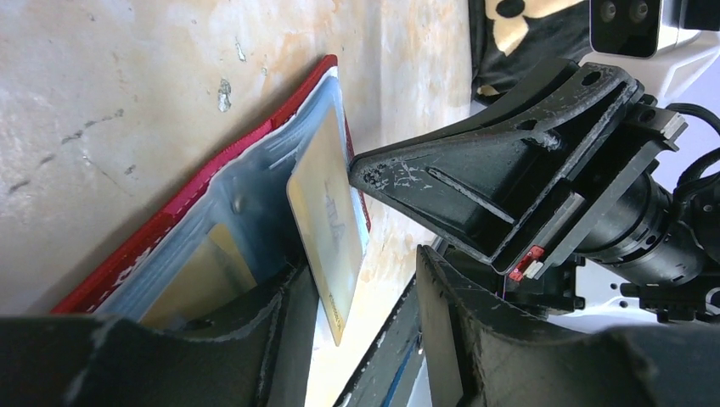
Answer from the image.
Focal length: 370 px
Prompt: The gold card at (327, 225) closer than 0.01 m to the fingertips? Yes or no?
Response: No

